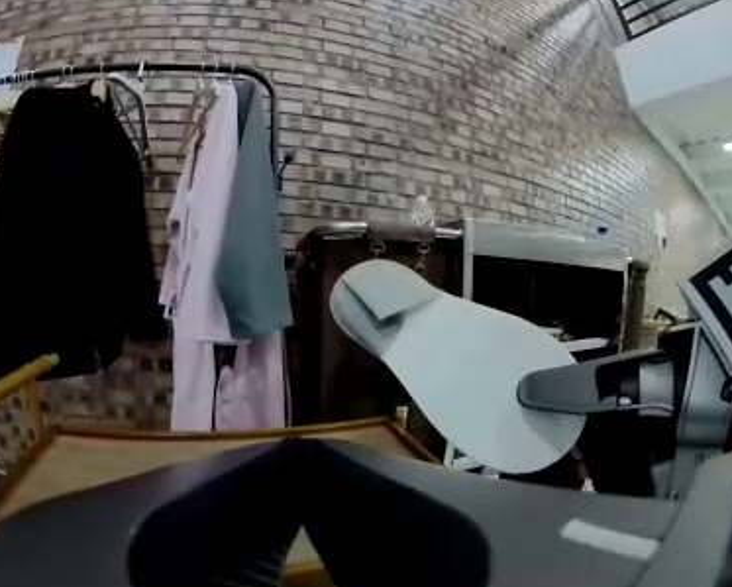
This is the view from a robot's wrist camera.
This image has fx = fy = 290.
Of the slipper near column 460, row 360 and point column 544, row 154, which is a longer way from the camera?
point column 544, row 154

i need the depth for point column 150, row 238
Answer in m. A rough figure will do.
about 0.76 metres

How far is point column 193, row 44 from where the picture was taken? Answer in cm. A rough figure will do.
about 75 centimetres

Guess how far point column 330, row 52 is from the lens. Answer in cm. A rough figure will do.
about 96 centimetres

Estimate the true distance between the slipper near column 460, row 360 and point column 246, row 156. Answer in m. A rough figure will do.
about 0.47 metres

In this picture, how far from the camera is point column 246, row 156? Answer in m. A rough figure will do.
about 0.47 metres

